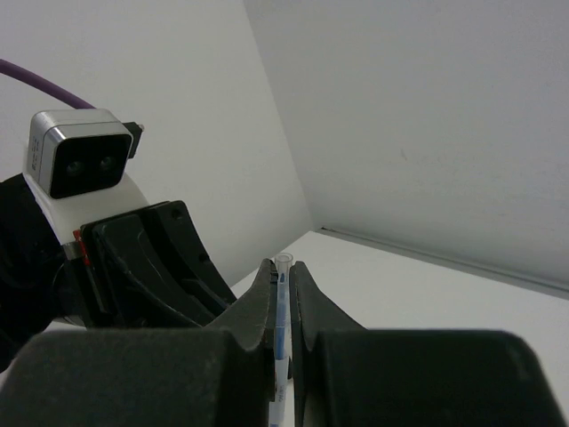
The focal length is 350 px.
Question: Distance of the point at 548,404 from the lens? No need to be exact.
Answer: roughly 30 mm

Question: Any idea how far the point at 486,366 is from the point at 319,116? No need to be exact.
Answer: roughly 865 mm

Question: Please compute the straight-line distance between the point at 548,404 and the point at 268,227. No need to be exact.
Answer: roughly 966 mm

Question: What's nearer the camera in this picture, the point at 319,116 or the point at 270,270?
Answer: the point at 270,270

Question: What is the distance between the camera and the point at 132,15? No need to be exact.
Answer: roughly 711 mm

